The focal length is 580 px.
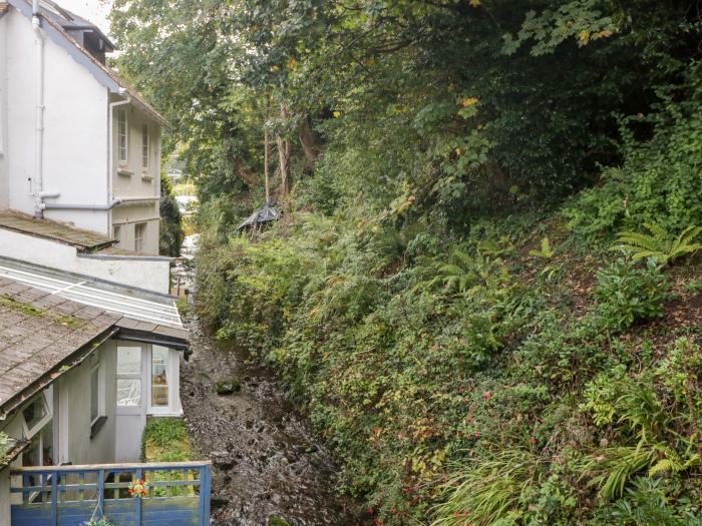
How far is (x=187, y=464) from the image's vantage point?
7.19 meters

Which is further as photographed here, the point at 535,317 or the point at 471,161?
the point at 471,161

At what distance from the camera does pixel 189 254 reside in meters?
37.2

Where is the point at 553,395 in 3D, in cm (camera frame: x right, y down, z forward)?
(268, 176, 766)

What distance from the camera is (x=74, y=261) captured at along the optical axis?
12.4 meters

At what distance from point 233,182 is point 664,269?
2777 centimetres

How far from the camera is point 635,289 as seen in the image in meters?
7.72

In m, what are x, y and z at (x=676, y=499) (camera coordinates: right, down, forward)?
(3.12, 2.27, 5.54)

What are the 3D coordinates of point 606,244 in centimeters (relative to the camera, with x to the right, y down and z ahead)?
(424, -30, 960)

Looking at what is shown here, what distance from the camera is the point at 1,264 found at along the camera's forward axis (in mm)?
11727

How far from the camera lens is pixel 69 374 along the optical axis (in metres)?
8.55

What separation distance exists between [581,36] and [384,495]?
7.58m

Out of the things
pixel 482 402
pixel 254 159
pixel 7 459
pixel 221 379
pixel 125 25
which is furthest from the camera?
pixel 254 159

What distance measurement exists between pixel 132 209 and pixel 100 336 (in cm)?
1051

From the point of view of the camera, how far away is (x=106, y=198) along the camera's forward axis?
15531mm

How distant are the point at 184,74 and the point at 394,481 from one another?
2127cm

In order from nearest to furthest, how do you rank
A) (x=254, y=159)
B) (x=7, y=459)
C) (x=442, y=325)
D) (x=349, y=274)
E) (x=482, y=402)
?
1. (x=7, y=459)
2. (x=482, y=402)
3. (x=442, y=325)
4. (x=349, y=274)
5. (x=254, y=159)

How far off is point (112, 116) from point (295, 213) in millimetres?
9340

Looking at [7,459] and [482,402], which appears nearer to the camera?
[7,459]

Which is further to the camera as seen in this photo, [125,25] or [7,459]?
[125,25]

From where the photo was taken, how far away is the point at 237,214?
103ft

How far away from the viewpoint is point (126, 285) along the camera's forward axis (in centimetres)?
1249

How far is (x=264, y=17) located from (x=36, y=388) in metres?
7.80
